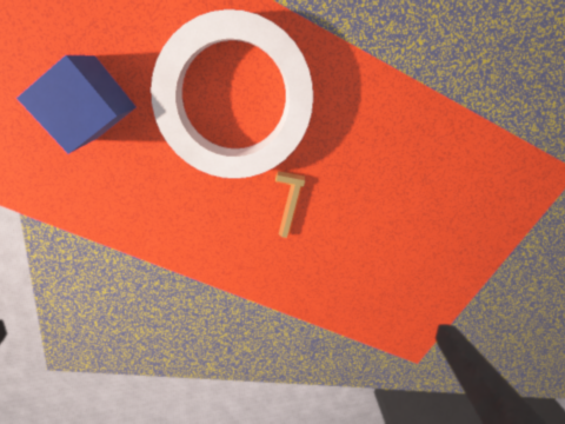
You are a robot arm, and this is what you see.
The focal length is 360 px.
Straight-line distance, the spot at [509, 41] to the block @ [77, 101]: 29 centimeters.
The distance from the spot at [177, 212] to the hex key @ [291, 199] is 9 centimeters.
In this image, the depth of the hex key @ [291, 199] is roughly 29 centimeters.
In terms of distance to the camera, between the spot at [534, 73] and the block @ [77, 101] the larger belongs to the spot at [534, 73].
The camera's distance to the spot at [347, 318] comes out to 35 centimeters.
The spot at [509, 41] appears at a camera distance of 26 centimeters.
Between the spot at [170, 375] and the spot at [177, 212], the nearer to the camera turns out to be the spot at [177, 212].
